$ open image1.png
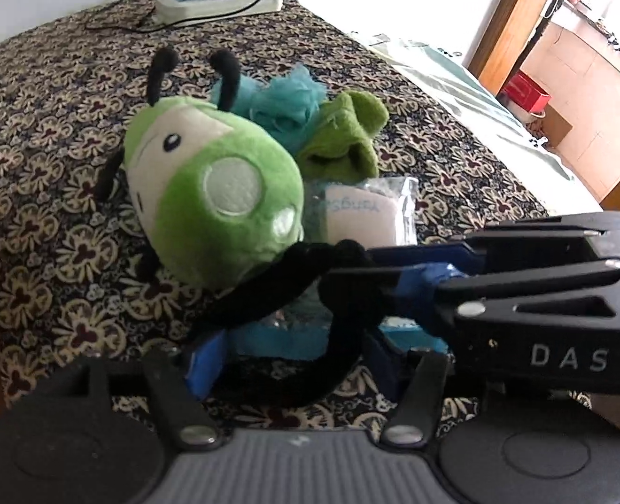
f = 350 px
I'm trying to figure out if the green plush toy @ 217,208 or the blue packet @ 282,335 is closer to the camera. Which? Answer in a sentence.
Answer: Comparing the green plush toy @ 217,208 with the blue packet @ 282,335, the nearer to the camera is the green plush toy.
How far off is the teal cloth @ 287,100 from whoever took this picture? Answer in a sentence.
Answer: The z-distance from the camera to the teal cloth @ 287,100 is 8.2 inches.
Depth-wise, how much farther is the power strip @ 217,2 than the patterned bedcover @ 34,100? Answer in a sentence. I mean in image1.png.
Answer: Subtracting the depth of the patterned bedcover @ 34,100 from that of the power strip @ 217,2 gives 4.2 inches.
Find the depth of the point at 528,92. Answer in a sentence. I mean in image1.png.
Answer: The point at 528,92 is at a depth of 55.9 inches.
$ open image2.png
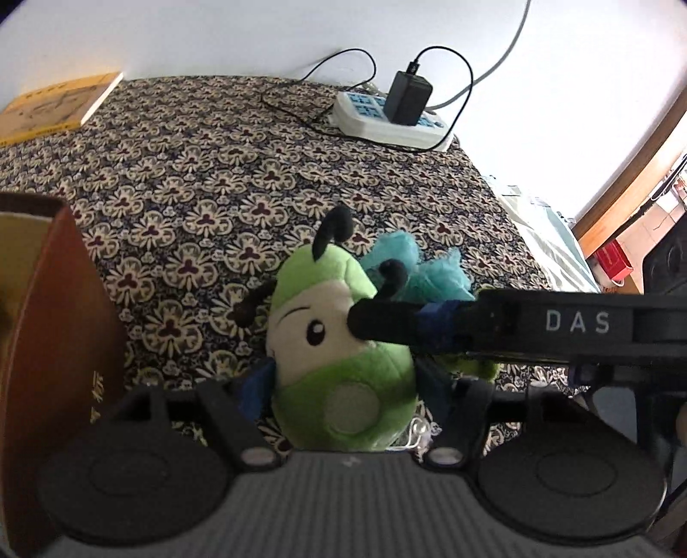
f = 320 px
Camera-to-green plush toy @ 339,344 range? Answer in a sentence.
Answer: The green plush toy @ 339,344 lies at roughly 5.1 inches from the camera.
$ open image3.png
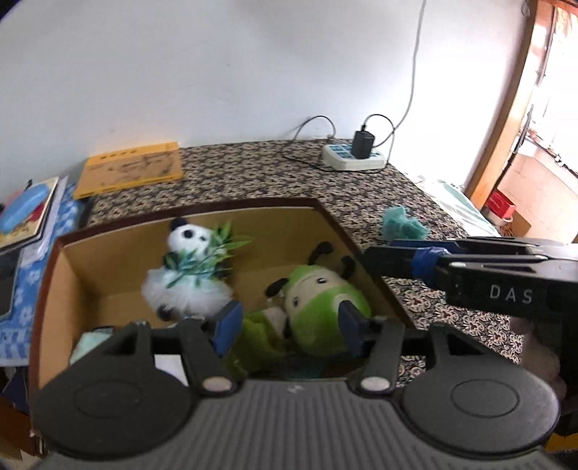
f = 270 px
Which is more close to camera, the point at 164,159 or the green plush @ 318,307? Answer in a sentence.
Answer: Looking at the point at 164,159 and the green plush @ 318,307, what sits nearer the lens is the green plush @ 318,307.
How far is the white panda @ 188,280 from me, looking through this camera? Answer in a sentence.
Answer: Along the camera's viewing axis, the white panda @ 188,280 is 10.1 inches out.
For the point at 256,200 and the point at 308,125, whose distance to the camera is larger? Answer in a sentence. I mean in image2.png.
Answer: As for the point at 256,200 and the point at 308,125, the farther away is the point at 308,125.
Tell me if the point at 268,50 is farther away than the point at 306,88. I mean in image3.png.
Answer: No
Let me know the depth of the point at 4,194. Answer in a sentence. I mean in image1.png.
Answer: Seen from the camera, the point at 4,194 lies at a depth of 7.2 inches.
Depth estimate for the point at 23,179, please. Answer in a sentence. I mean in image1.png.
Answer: The camera's distance to the point at 23,179 comes out to 7.7 inches.
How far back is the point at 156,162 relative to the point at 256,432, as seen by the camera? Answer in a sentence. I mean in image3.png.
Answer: Compared with the point at 256,432, the point at 156,162 is farther from the lens by 19.7 inches.
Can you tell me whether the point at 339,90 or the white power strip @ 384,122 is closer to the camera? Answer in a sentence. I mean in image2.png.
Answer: Between the point at 339,90 and the white power strip @ 384,122, the one closer to the camera is the white power strip @ 384,122.
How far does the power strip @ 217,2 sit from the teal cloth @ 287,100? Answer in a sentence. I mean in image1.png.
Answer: The segment joining the teal cloth @ 287,100 and the power strip @ 217,2 has a length of 11.0 inches.
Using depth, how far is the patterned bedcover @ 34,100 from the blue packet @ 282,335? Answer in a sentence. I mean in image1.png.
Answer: The segment joining the patterned bedcover @ 34,100 and the blue packet @ 282,335 has a length of 13.1 inches.
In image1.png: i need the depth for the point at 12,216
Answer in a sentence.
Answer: From the lens, the point at 12,216 is about 7.0 inches away.
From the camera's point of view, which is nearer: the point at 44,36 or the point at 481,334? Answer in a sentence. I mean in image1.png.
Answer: Looking at the point at 44,36 and the point at 481,334, what sits nearer the lens is the point at 481,334.
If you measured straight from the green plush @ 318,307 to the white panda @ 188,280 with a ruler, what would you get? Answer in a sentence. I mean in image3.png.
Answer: Measured in 3D, the distance from the green plush @ 318,307 to the white panda @ 188,280 is 5.2 inches.
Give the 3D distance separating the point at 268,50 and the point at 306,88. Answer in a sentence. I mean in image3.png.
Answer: The distance from the point at 268,50 to the point at 306,88 is 6.5 inches.
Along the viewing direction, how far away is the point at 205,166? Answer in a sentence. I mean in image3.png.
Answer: The camera sees the point at 205,166 at a depth of 22.9 inches.
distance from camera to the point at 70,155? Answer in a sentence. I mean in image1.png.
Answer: The point at 70,155 is at a depth of 8.4 inches.
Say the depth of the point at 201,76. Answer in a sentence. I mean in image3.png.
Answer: Looking through the camera, the point at 201,76 is about 21.3 inches away.
